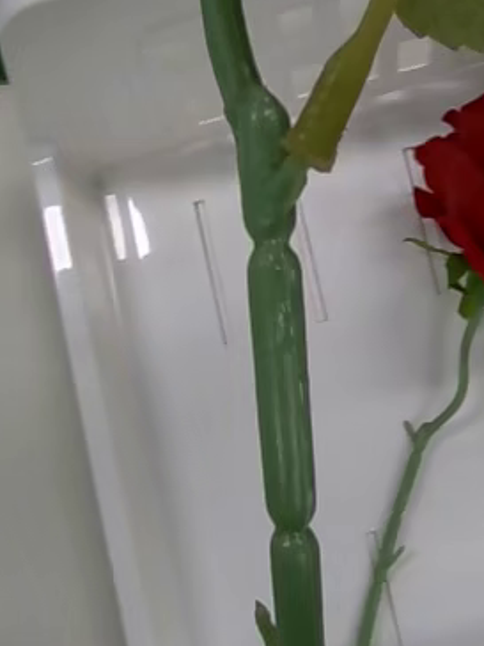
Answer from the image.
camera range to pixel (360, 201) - 343mm
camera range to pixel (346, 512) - 323mm
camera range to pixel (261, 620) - 321mm
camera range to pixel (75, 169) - 357mm
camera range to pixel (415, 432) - 321mm
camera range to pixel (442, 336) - 326mm
